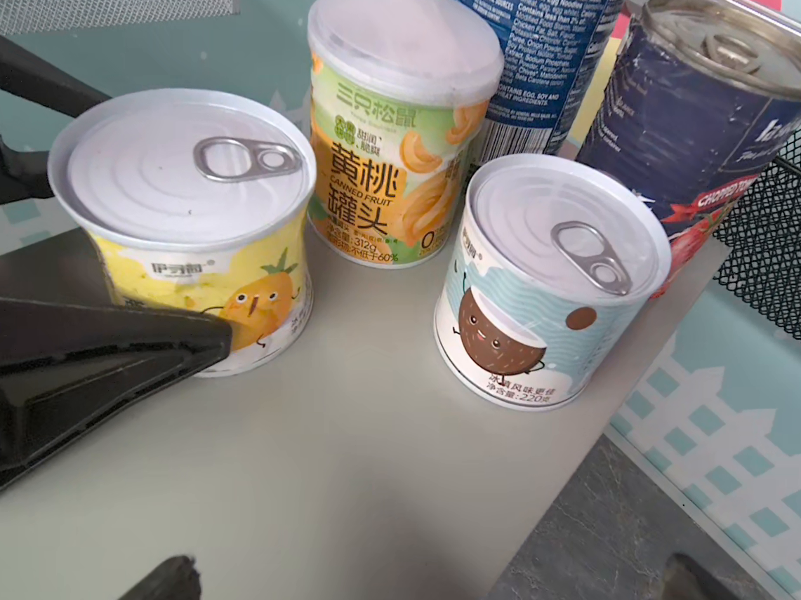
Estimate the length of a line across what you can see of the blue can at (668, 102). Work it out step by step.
Actual span ≈ 7.3 cm
Endpoints: (617, 60), (758, 175)
Span in the image = √((758 − 617)² + (175 − 60)²) = 182 px
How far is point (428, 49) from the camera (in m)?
0.168
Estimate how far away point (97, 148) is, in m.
0.144
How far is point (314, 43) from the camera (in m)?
0.167
